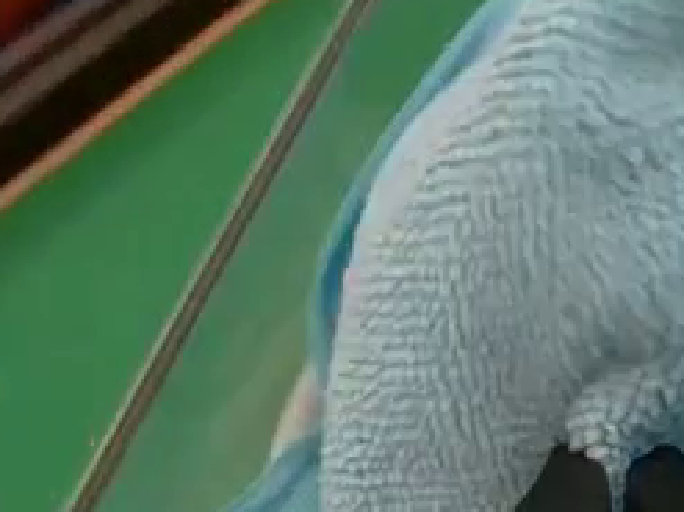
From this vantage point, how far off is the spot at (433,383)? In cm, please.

10.9

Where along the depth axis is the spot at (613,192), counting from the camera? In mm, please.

106

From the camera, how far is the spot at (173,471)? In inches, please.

9.4

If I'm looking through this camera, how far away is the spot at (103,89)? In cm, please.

30.1

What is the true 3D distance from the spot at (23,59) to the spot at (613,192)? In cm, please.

23.6

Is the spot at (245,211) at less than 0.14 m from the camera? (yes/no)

No

